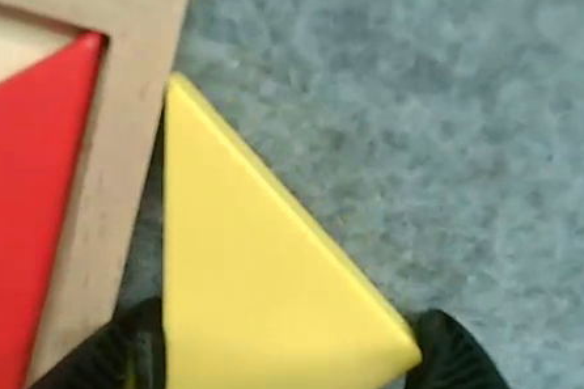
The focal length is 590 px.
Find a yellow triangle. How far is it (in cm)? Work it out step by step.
Location: (280, 334)
Opposite edges: (163, 294), (382, 297)
Size in pixels = √((382 - 163)² + (297 - 294)²) = 219 px
Physical size ≈ 3.8 cm
Distance from the camera = focal length · physical size / size in pixels = 590 · 3.8 / 219 = 10.2 cm
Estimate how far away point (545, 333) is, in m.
0.12
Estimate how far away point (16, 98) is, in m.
0.09
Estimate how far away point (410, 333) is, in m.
0.11
